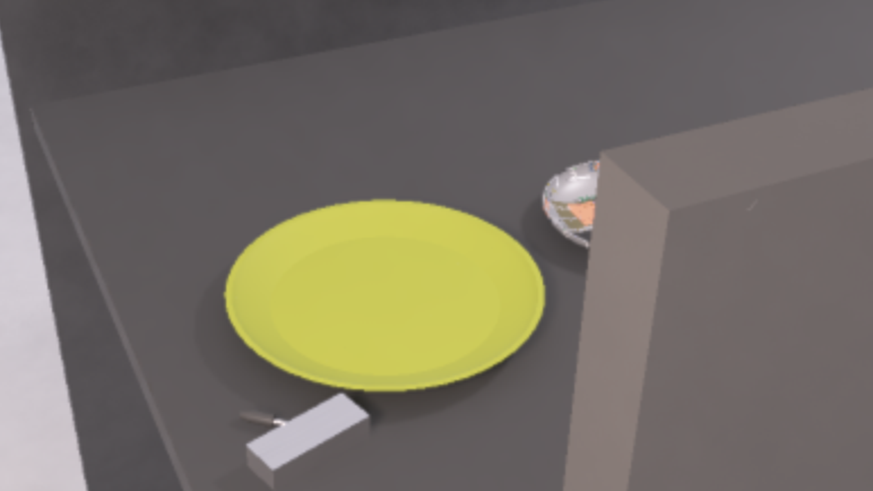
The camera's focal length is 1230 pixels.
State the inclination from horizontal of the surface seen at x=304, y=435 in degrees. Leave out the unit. 1
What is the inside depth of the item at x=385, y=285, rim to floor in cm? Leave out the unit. 1.5
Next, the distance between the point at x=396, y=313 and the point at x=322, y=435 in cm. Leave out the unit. 16.0
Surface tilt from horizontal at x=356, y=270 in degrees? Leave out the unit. 0
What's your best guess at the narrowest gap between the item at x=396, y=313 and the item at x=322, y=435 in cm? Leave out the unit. 0.5
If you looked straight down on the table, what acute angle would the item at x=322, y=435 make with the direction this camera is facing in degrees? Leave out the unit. 47
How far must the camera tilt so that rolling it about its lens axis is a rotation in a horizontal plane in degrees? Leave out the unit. 56
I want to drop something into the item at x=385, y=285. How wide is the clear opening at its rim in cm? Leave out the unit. 23.8
